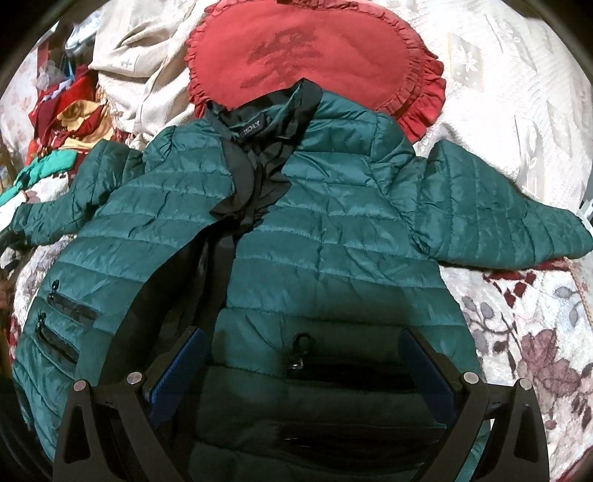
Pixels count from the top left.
How far off is the spot at (x=325, y=91) from whoever took this picture?
A: 391 millimeters B: 240 millimeters
B
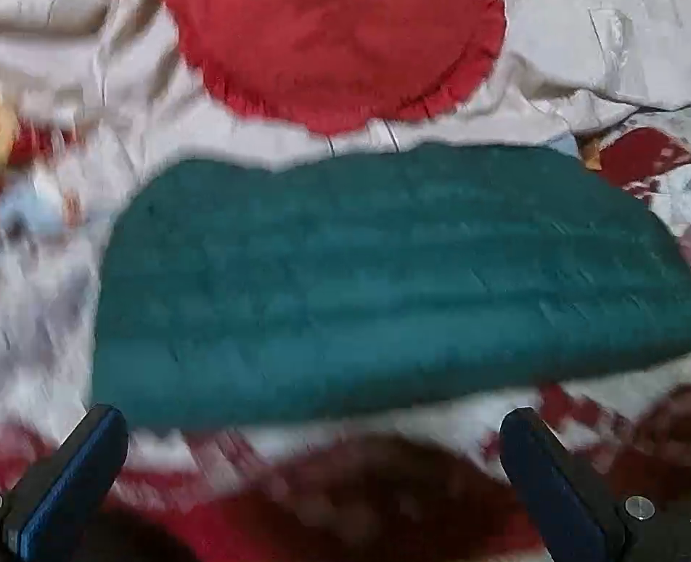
How far off is the spot at (x=618, y=438) from whoever took this picture?
A: 171 millimeters B: 635 millimeters C: 264 millimeters D: 410 millimeters
C
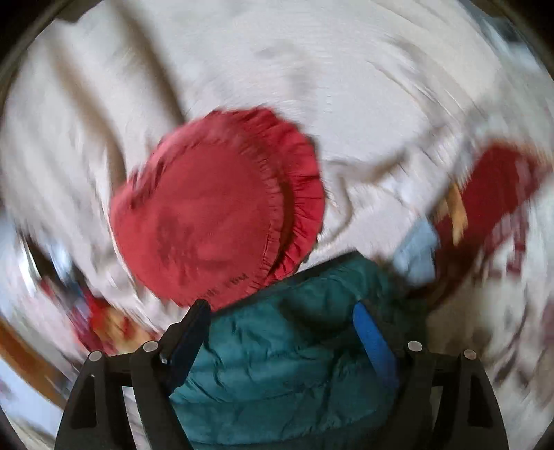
How far off is the spot at (x=435, y=153) from whoever took this picture?
A: 58 millimeters B: 203 millimeters C: 109 millimeters D: 379 millimeters
B
